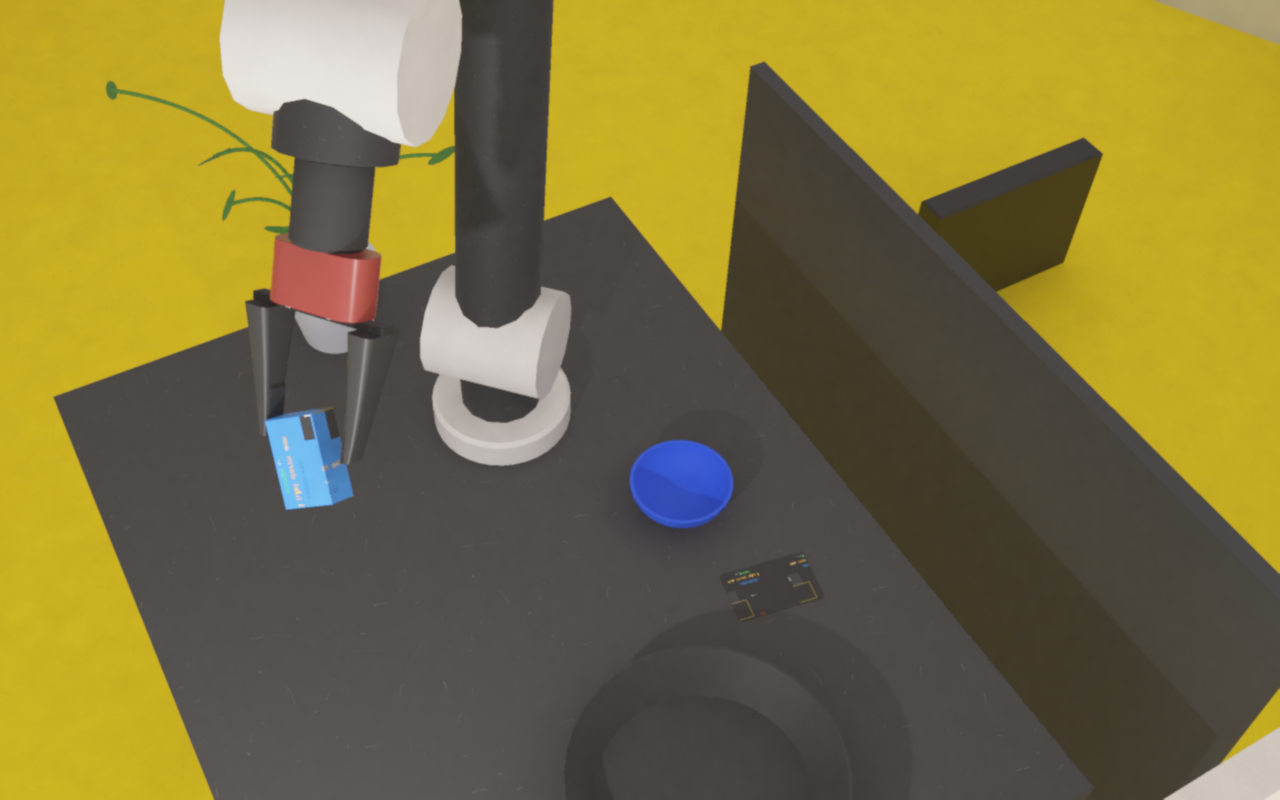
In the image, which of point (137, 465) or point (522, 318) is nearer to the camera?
point (522, 318)

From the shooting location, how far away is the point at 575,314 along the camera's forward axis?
154.3 cm

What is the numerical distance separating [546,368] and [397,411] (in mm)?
199

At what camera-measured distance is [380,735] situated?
121.4cm

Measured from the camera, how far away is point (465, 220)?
1.238 metres

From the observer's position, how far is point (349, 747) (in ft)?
3.958

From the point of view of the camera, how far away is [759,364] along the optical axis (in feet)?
6.342

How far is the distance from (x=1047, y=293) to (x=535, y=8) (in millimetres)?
1750

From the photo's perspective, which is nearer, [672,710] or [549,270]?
[672,710]

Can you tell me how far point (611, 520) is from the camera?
4.487 ft

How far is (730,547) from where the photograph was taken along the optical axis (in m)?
1.352

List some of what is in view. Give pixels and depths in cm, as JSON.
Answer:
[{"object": "bowl", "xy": [681, 483], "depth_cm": 139.4}]

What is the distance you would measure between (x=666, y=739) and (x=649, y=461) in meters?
0.291

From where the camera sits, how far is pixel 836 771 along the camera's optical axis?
1170mm

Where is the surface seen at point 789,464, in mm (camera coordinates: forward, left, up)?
(1419, -151, -65)

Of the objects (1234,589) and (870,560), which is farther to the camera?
(870,560)

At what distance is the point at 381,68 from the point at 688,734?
65.3 centimetres

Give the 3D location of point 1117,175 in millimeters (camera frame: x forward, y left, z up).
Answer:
(2861, -973, 457)
